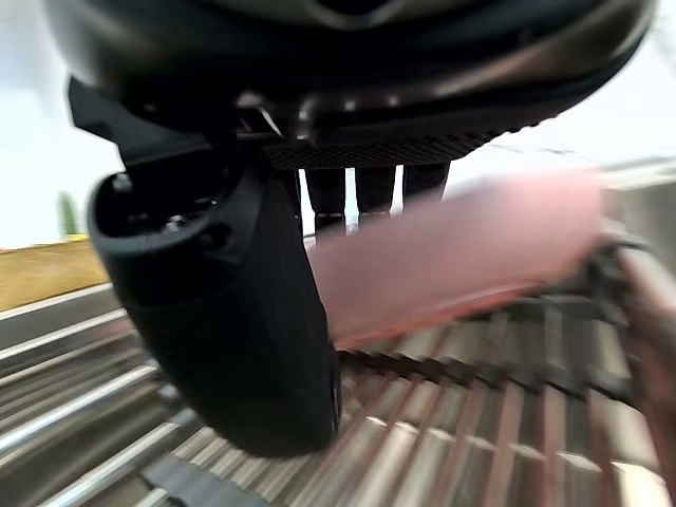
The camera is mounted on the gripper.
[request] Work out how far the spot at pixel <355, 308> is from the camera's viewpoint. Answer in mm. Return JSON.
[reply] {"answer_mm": 127}
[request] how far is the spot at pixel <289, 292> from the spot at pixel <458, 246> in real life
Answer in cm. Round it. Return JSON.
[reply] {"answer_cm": 7}
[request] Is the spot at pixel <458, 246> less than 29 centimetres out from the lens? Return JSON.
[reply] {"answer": true}
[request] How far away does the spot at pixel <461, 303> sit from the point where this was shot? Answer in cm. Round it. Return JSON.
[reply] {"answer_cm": 12}
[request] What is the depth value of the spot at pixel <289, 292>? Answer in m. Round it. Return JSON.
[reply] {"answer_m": 0.07}
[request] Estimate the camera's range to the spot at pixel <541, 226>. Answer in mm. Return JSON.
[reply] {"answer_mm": 112}
